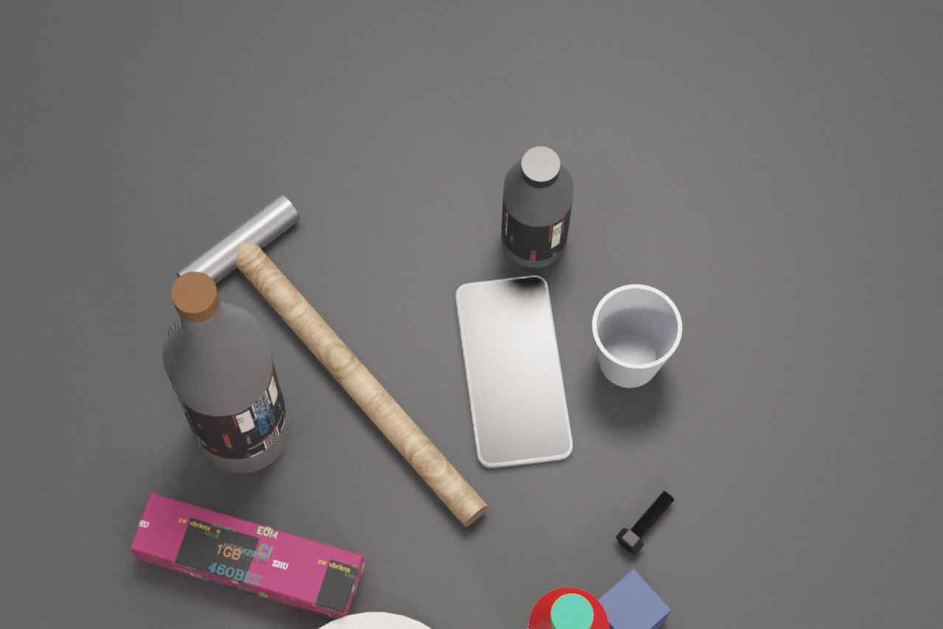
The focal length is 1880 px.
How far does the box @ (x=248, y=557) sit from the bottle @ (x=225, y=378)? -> 0.19 m
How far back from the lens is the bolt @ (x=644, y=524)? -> 1.49 m
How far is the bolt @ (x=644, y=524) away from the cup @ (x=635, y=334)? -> 0.17 m
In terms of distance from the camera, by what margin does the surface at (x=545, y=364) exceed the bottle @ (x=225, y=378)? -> 0.21 m
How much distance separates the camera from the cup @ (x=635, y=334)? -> 1.56 m
